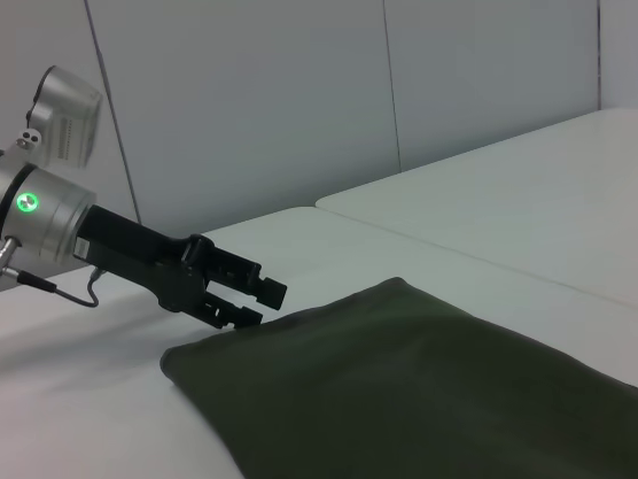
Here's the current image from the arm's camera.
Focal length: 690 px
Tell me if point (x=30, y=70) is farther away than point (x=199, y=433). True or false?
True

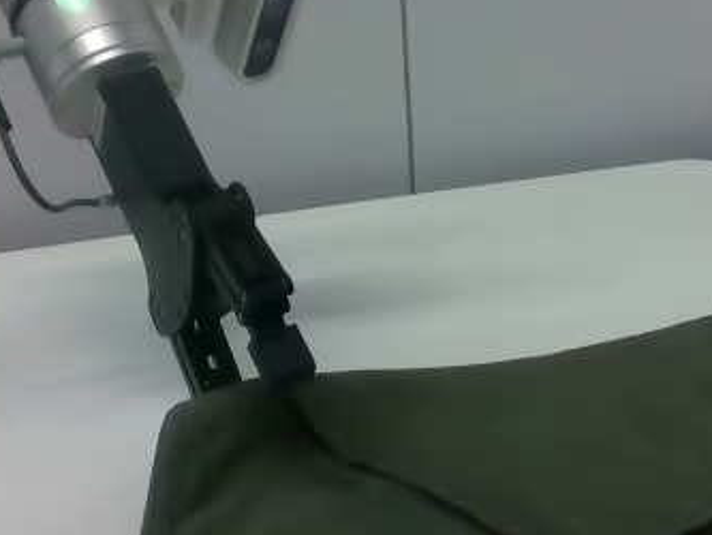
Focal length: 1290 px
Tell me if point (x=501, y=501) is farther away than point (x=368, y=313). True or false?
False

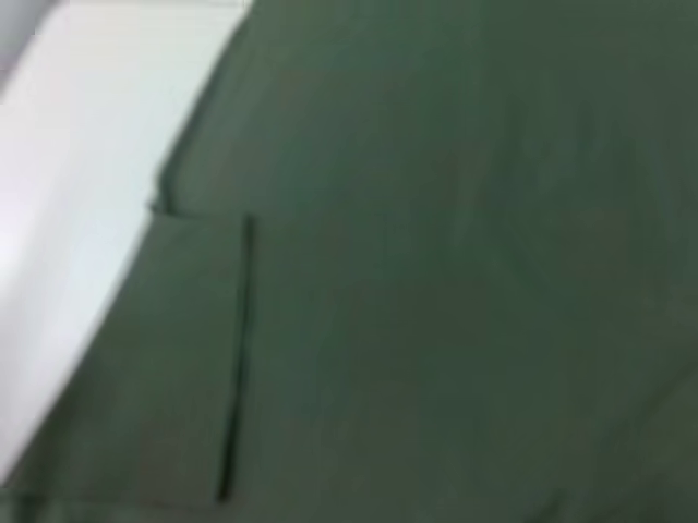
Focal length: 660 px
Tell me if point (x=167, y=52) is farther away than point (x=620, y=245). True or false?
True

